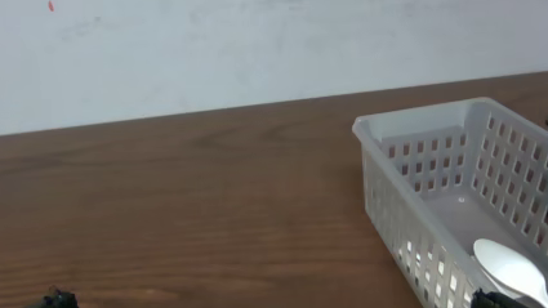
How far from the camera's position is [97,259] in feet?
1.173

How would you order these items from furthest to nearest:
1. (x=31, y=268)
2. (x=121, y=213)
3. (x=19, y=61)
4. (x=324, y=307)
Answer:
(x=19, y=61) → (x=121, y=213) → (x=31, y=268) → (x=324, y=307)

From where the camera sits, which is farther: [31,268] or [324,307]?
[31,268]

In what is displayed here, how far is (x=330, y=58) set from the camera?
594 mm

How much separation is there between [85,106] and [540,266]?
567 millimetres

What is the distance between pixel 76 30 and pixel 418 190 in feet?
1.508

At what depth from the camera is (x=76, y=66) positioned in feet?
1.848

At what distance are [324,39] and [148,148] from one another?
0.907ft

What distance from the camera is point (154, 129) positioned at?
0.574 meters

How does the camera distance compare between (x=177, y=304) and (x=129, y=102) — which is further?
(x=129, y=102)

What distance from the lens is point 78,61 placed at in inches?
22.06

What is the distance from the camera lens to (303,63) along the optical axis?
0.594 metres

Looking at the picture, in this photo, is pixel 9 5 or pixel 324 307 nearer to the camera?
pixel 324 307

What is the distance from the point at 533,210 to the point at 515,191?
0.020 meters

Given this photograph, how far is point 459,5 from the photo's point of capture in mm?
578

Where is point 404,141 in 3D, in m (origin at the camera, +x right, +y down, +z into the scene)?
(0.110, -0.011, 0.355)

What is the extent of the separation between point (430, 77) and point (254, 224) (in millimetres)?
393

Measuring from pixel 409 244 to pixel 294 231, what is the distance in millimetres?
111

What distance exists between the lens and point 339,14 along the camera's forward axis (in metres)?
0.565

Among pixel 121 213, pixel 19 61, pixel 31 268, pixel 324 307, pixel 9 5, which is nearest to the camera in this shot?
pixel 324 307

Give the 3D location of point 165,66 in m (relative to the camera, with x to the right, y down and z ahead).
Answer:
(-0.148, -0.119, 0.574)

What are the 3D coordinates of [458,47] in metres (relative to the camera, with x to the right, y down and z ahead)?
(0.266, -0.154, 0.608)

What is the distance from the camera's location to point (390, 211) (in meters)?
0.315
